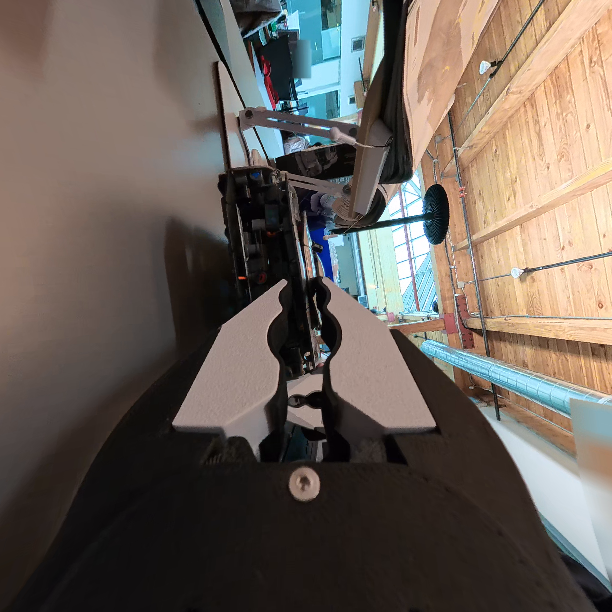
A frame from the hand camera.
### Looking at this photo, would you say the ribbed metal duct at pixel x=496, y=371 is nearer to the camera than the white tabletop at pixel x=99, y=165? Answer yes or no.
No.

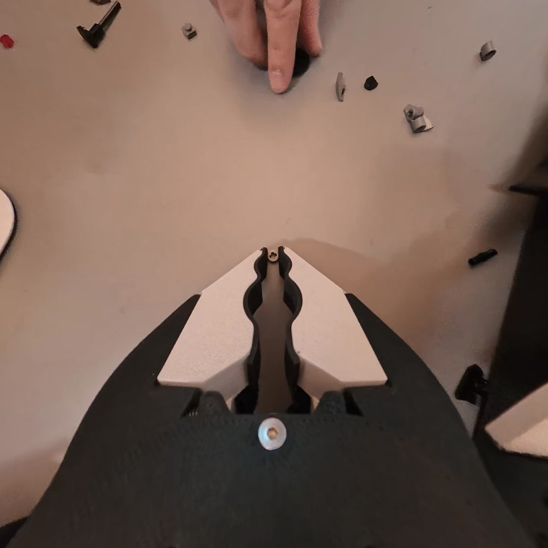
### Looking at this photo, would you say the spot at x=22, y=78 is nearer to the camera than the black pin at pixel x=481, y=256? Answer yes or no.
No.

